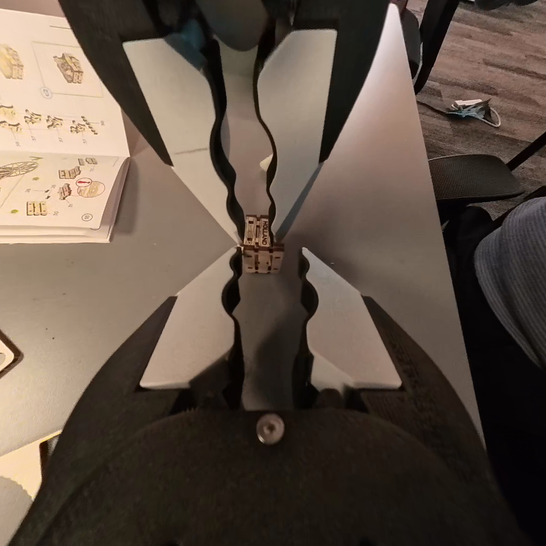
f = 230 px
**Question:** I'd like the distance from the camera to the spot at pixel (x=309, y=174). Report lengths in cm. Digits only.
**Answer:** 10.4

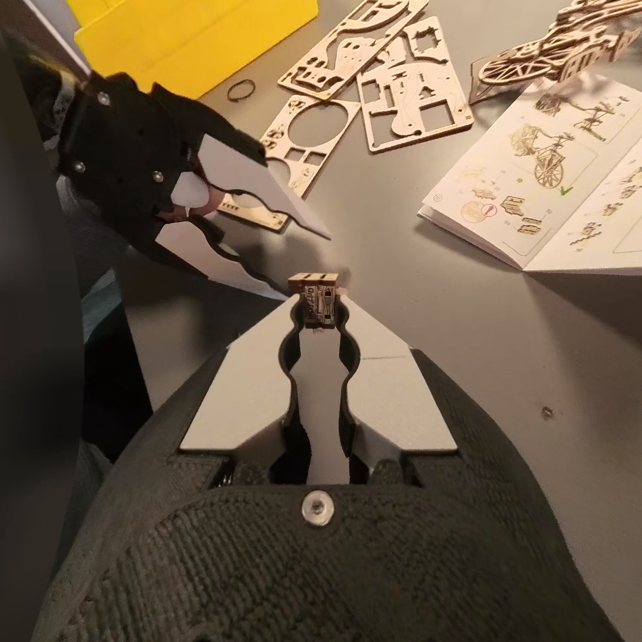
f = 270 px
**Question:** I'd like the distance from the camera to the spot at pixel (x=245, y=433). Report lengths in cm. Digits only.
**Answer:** 6.8

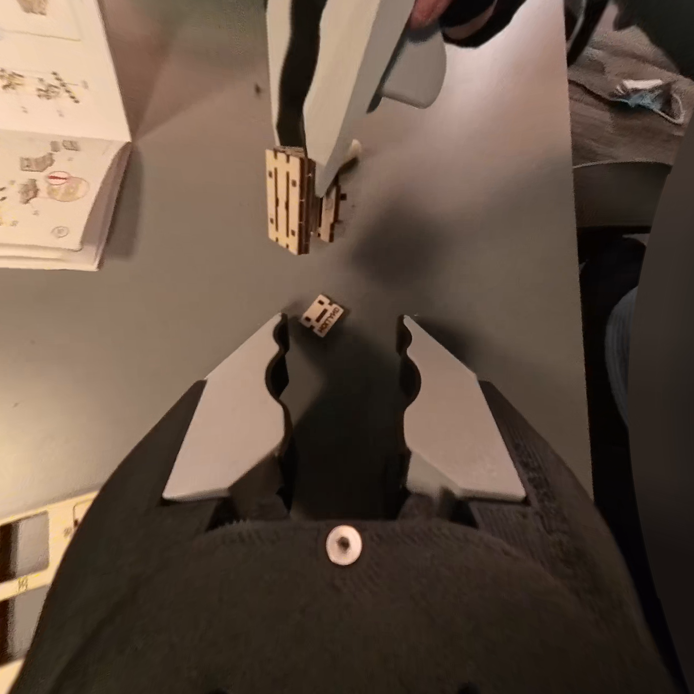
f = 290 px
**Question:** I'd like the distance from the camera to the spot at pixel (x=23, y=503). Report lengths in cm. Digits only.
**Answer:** 11.7

